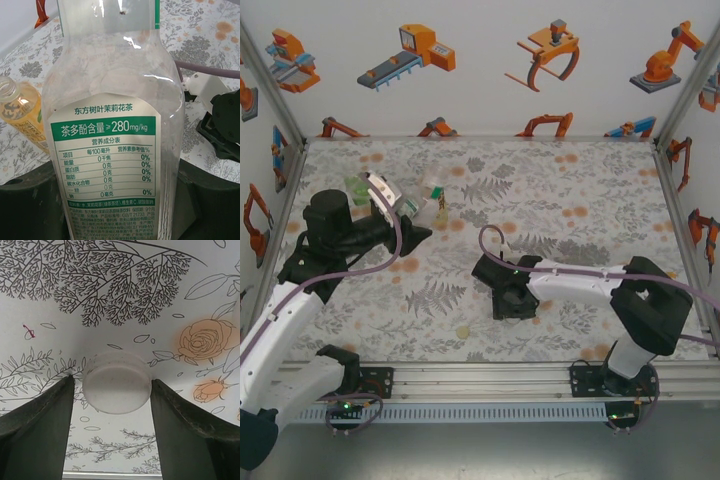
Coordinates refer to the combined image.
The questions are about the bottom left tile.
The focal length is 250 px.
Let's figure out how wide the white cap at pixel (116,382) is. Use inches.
About 1.5 in.

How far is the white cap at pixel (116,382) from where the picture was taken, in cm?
Close to 13.5 cm.

